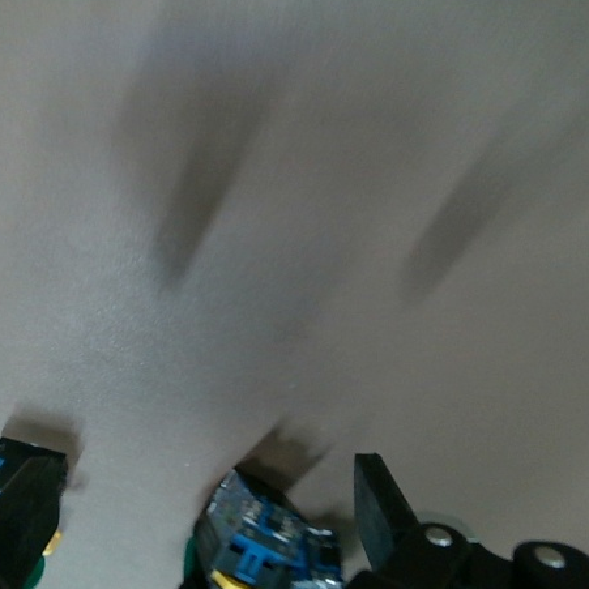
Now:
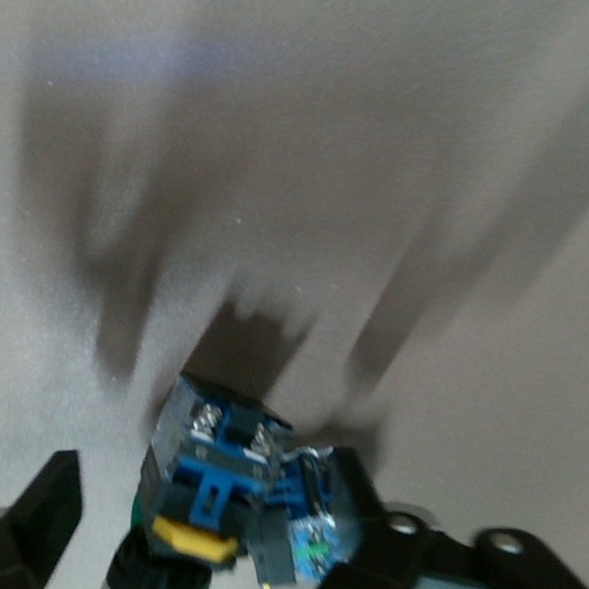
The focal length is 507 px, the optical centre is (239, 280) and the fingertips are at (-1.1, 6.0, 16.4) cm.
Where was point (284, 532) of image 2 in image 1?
[288, 588]
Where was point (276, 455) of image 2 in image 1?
[294, 537]
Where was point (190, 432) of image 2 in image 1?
[243, 518]
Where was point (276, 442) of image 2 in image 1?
[295, 529]
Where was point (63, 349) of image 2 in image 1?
[155, 440]
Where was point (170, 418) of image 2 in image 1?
[226, 502]
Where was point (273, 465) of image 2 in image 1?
[291, 545]
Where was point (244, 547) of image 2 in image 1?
out of view
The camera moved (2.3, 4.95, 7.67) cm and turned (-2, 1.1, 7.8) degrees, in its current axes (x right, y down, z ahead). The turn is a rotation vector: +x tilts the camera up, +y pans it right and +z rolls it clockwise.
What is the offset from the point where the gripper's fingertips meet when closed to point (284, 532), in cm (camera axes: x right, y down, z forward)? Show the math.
Same point in image 1: (288, 588)
Lens distortion: small
With the camera's turn undone = (288, 588) rotated by (2, -1.1, -7.8) degrees = (317, 555)
Parallax in x = 317 - 284 = 33 px
Pixels from centre = 317 - 239 = 78 px
Depth = (focal length * move right - pixels from centre * move ahead) / parallax = (507 * 2.3 - 78 * 7.67) / 33 = (1166.1 - 598.26) / 33 = 567.84 / 33 = 17.2 cm
Right of the camera = (x - centre x) * depth / focal length = (284 - 239) * 17.2 / 507 = 1.5 cm
Down from the camera = (y - centre y) * depth / focal length = (532 - 280) * 17.2 / 507 = 8.5 cm
Offset = (right, down, depth) - fingertips = (1.5, 8.5, 17.2) - (-1.1, 6.0, 16.4) = (2.6, 2.5, 0.8) cm
Between the fingers? no
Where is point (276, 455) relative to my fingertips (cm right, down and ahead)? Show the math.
Same point in image 1: (294, 537)
Lens distortion: small
With the camera's turn undone = (294, 537) rotated by (2, -1.1, -7.8) degrees = (316, 506)
Parallax in y = 506 - 455 = 51 px
Pixels from centre = 506 - 280 = 226 px
Depth = (focal length * move down - pixels from centre * move ahead) / parallax = (507 * 4.95 - 226 * 7.67) / 51 = (2509.65 - 1733.42) / 51 = 776.23 / 51 = 15.2 cm
Right of the camera = (x - centre x) * depth / focal length = (276 - 239) * 15.2 / 507 = 1.1 cm
Down from the camera = (y - centre y) * depth / focal length = (455 - 280) * 15.2 / 507 = 5.2 cm
Offset = (right, down, depth) - fingertips = (1.1, 5.2, 15.2) - (-1.1, 6.0, 16.4) = (2.2, -0.8, -1.2) cm
Between the fingers? maybe
